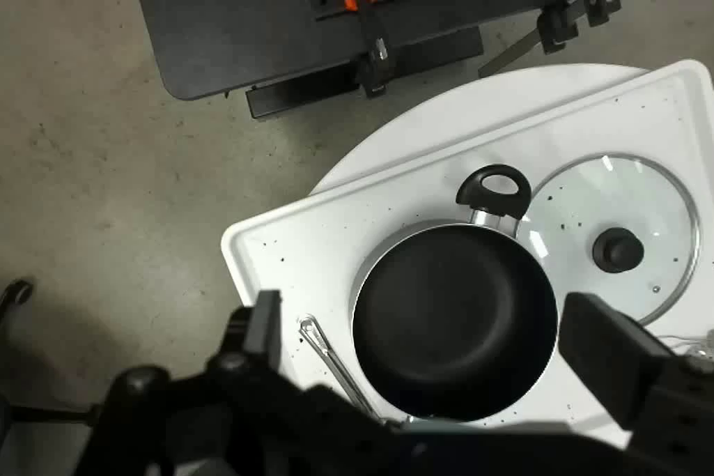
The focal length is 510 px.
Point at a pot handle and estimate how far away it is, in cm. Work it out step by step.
Position in the image: (475, 196)
Opposite edges: (465, 180), (531, 198)
Size in pixels = √((531 - 465)² + (198 - 180)²) = 68 px
Real size ≈ 7.9 cm
Depth = focal length · real size / size in pixels = 510 · 7.9 / 68 = 59.2 cm
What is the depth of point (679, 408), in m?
0.09
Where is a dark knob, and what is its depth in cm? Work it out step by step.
Position in the image: (617, 251)
Opposite edges: (606, 230), (626, 269)
Size in pixels = √((626 - 606)² + (269 - 230)²) = 44 px
Real size ≈ 5.8 cm
Depth = focal length · real size / size in pixels = 510 · 5.8 / 44 = 67.2 cm
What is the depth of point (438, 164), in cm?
68.9
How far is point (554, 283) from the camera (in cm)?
70.8
